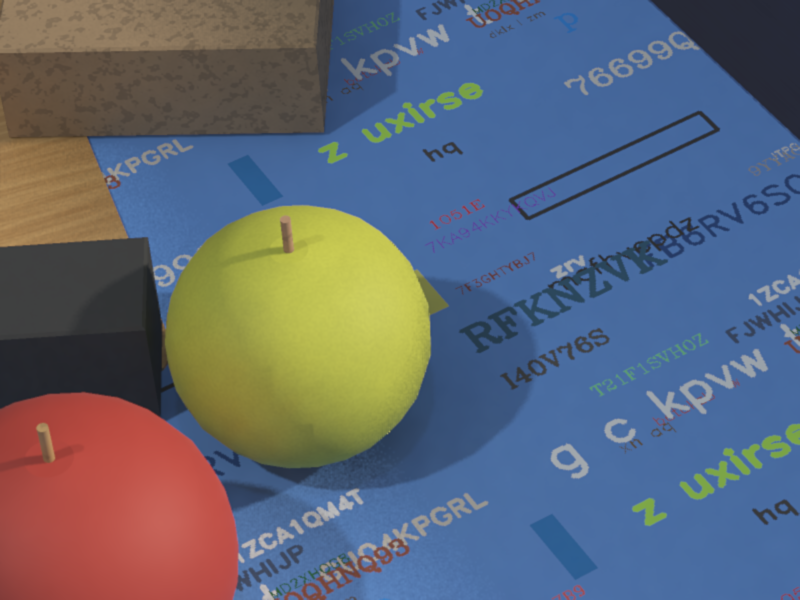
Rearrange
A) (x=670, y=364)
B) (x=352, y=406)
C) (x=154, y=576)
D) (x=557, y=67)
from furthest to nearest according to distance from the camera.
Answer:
(x=557, y=67), (x=670, y=364), (x=352, y=406), (x=154, y=576)

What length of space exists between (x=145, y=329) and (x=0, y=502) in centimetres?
9.0

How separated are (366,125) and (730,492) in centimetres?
16.3

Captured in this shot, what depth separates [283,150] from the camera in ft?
2.512

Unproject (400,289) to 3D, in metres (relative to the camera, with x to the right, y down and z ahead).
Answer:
(0.000, -0.002, 0.659)

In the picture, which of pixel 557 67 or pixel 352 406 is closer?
pixel 352 406

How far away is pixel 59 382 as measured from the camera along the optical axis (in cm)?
68.6

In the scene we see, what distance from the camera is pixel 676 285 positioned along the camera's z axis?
0.722 meters

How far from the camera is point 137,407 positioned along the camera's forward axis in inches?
24.59

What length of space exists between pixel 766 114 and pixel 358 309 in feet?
0.557

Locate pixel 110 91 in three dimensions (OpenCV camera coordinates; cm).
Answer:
(-7.9, -5.7, 75.9)

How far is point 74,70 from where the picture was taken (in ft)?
2.472

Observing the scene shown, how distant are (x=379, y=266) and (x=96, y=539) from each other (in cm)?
10.7

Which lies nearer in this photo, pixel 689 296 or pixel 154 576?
pixel 154 576

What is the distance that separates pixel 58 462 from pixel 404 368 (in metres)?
0.097

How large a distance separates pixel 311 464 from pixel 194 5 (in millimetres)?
154

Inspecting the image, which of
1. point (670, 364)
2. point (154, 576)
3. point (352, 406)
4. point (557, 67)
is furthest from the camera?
point (557, 67)

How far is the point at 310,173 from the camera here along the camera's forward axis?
2.489 ft

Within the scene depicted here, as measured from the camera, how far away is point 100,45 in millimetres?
749

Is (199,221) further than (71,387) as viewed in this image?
Yes

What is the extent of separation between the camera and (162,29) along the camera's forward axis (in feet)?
2.467

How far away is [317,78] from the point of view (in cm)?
75.3

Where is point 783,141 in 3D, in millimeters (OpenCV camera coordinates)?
(105, -43, 758)
